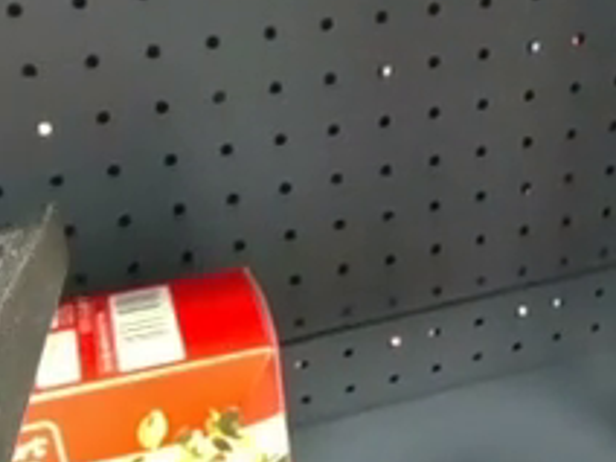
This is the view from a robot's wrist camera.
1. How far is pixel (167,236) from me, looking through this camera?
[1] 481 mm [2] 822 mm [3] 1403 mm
[1] 481 mm
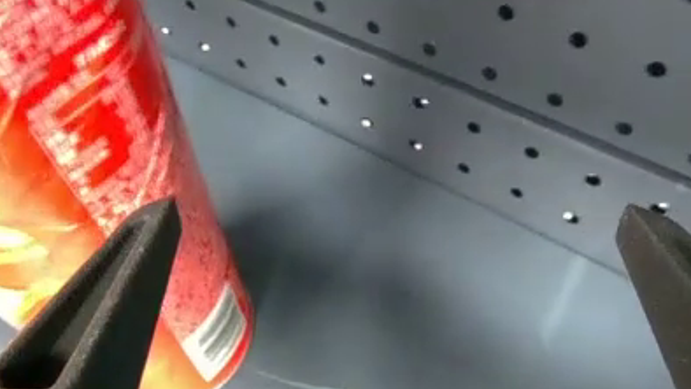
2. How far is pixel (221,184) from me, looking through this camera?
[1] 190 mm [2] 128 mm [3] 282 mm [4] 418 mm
[3] 282 mm
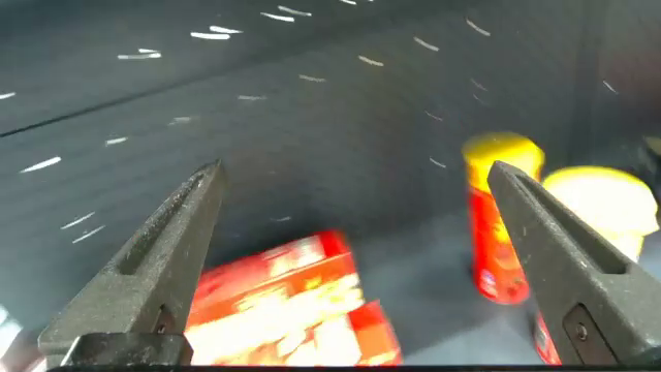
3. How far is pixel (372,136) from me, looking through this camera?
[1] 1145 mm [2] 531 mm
[2] 531 mm
